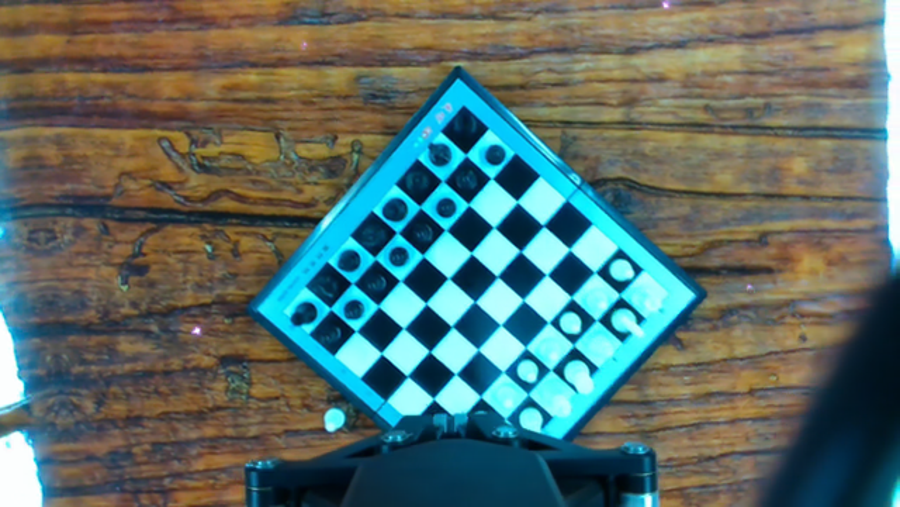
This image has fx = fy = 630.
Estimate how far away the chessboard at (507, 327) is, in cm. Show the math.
Actual span ≈ 21.9 cm
Opposite edges: (353, 189), (598, 408)
Span in pixels = √((598 − 353)² + (408 − 189)²) = 329 px
Depth = focal length × actual span ÷ span in pixels = 630 × 21.9 ÷ 329 = 41.9 cm
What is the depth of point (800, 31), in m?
0.415
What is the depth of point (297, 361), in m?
0.441
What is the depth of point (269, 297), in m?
0.420
